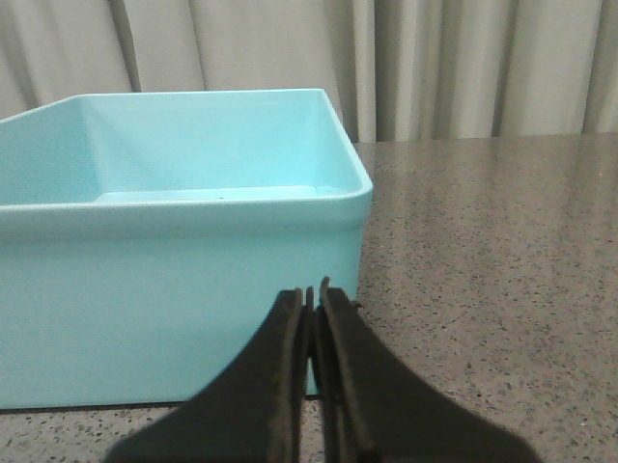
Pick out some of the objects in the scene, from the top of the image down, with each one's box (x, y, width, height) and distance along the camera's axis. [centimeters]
beige curtain: [0, 0, 618, 142], 69.0 cm
light blue plastic bin: [0, 90, 372, 318], 17.9 cm

